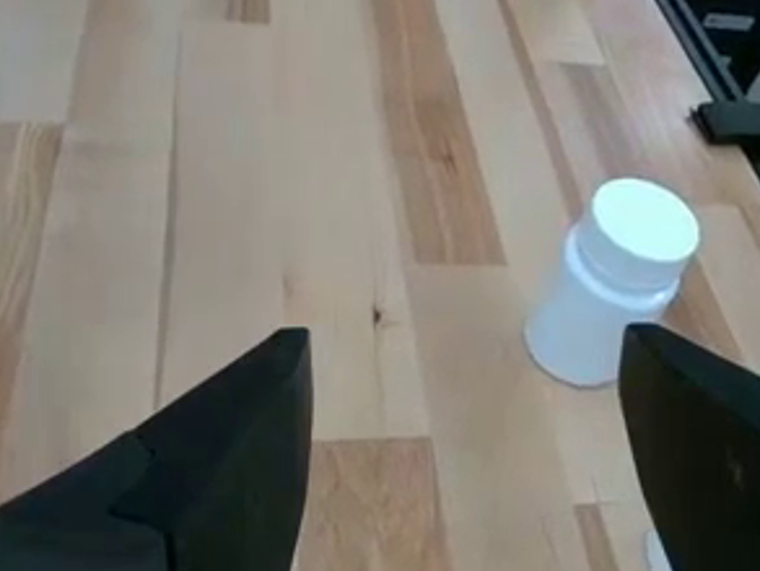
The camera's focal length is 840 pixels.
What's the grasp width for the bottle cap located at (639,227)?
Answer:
3.3 centimetres.
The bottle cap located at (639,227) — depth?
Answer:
26.4 centimetres.
